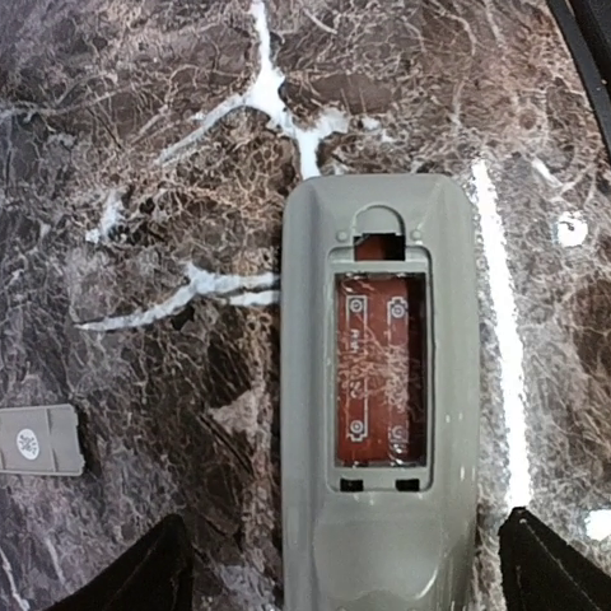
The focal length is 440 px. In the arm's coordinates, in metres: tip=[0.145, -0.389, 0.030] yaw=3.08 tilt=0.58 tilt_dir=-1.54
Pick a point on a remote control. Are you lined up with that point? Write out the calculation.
Remote control: pixel (373, 509)
Where the gripper would land: (347, 538)
Gap right in the image ≈ 0.006 m
Gap up in the image ≈ 0.008 m
Image right, in the arm's axes = (cos(yaw), sin(yaw)) = (cos(3.08), sin(3.08)) = (-0.998, 0.062)
Image up, in the arm's axes = (-sin(yaw), cos(yaw)) = (-0.062, -0.998)
Move = gap right · image right + gap up · image up = 0.006 · (-0.998, 0.062) + 0.008 · (-0.062, -0.998) = (-0.006, -0.008) m
New position = tip + move = (0.145, -0.389) + (-0.006, -0.008) = (0.139, -0.397) m
Distance to move = √((-0.006)² + (-0.008)²) = 0.010 m
Lined up (within 0.02 m)? 0.010 < 0.02, so yes
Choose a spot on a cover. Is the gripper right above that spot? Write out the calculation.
Cover: pixel (23, 439)
Where the gripper would land: (347, 538)
Gap right in the image ≈ -0.114 m
Gap up in the image ≈ 0.014 m
Image right, in the arm's axes = (cos(yaw), sin(yaw)) = (cos(3.08), sin(3.08)) = (-0.998, 0.062)
Image up, in the arm's axes = (-sin(yaw), cos(yaw)) = (-0.062, -0.998)
Move = gap right · image right + gap up · image up = -0.114 · (-0.998, 0.062) + 0.014 · (-0.062, -0.998) = (0.113, -0.021) m
New position = tip + move = (0.145, -0.389) + (0.113, -0.021) = (0.258, -0.410) m
Distance to move = √(0.113² + (-0.021)²) = 0.115 m
Lined up (within 0.02 m)? 0.115 ≥ 0.02, so no
